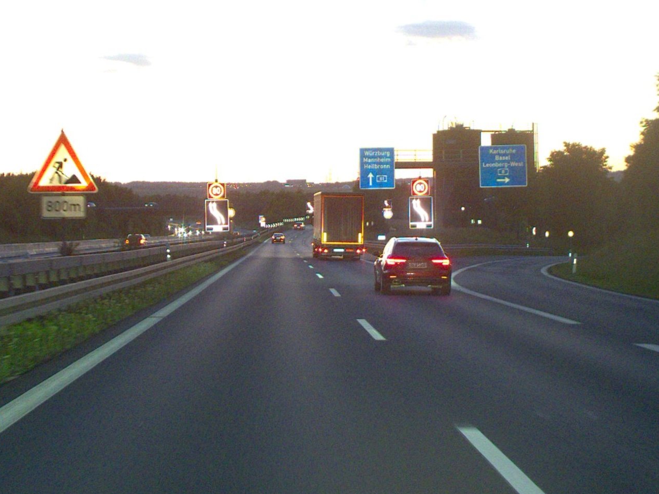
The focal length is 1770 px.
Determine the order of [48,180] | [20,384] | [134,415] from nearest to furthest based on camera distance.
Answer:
[134,415] → [20,384] → [48,180]

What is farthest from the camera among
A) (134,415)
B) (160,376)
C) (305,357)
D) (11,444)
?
(305,357)

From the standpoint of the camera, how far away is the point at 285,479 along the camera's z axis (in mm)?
10925

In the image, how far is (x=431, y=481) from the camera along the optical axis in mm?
10892

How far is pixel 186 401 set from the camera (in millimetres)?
15820

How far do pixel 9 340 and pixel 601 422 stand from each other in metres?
9.19

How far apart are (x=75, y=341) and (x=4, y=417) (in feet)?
31.3

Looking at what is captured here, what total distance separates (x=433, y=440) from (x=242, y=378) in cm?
563

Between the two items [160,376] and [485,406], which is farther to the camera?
[160,376]

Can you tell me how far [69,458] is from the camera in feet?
38.6

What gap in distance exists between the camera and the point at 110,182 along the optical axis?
3005cm

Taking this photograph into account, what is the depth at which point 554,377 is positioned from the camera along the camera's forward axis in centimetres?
1896

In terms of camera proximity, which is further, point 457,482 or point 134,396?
point 134,396

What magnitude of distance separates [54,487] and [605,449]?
4150 mm

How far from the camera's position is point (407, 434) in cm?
1337

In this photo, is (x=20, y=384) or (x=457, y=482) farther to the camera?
(x=20, y=384)

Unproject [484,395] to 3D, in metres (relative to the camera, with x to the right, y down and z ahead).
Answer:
(1.45, 1.38, 16.65)

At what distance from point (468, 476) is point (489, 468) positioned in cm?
45

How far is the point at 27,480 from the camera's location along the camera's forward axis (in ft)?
35.6

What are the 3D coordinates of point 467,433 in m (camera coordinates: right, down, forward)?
(1.05, 1.41, 13.50)

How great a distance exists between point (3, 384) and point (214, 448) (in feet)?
19.0

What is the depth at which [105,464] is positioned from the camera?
37.4 ft

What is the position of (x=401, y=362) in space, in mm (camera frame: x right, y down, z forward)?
(842, 1330, 20633)
